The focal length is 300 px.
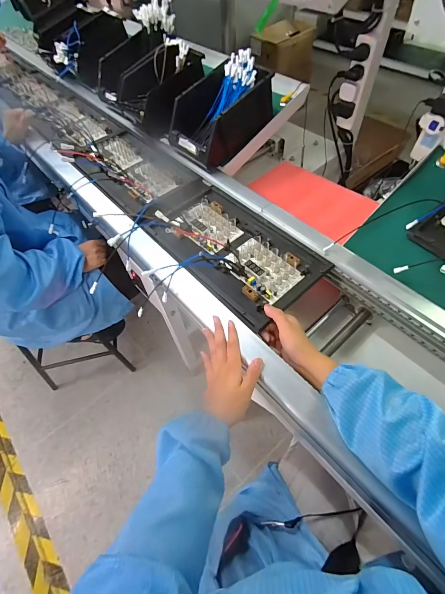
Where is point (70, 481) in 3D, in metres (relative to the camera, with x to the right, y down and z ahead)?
(-0.533, 0.644, 1.048)

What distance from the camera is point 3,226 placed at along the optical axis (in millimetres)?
630

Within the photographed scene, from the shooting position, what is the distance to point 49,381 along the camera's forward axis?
1232 mm

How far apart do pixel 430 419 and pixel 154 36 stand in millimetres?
1148

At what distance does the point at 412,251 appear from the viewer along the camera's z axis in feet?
1.746

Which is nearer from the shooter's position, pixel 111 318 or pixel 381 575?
pixel 381 575

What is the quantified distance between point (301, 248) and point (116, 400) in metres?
0.986

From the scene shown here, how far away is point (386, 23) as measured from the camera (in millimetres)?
687

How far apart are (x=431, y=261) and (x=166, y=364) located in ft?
3.463

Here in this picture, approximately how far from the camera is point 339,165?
3.123 ft

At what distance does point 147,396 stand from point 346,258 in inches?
38.48

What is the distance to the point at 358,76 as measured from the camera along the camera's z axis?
737mm

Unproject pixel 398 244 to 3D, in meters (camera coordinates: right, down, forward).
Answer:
(0.324, -0.096, 0.551)

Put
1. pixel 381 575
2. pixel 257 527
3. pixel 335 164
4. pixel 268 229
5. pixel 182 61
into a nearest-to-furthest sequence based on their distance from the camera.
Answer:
pixel 381 575, pixel 257 527, pixel 268 229, pixel 182 61, pixel 335 164

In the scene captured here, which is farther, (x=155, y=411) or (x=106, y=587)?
(x=155, y=411)

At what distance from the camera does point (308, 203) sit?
75.8 centimetres

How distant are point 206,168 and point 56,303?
526 millimetres

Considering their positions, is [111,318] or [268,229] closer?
[268,229]

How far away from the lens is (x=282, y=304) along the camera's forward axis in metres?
0.514

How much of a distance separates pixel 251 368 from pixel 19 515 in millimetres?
1130

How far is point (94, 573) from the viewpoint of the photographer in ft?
1.032

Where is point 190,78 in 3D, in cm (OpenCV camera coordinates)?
(-8.9, -60.8, 83.3)

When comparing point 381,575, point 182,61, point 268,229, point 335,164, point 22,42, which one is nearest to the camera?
point 381,575
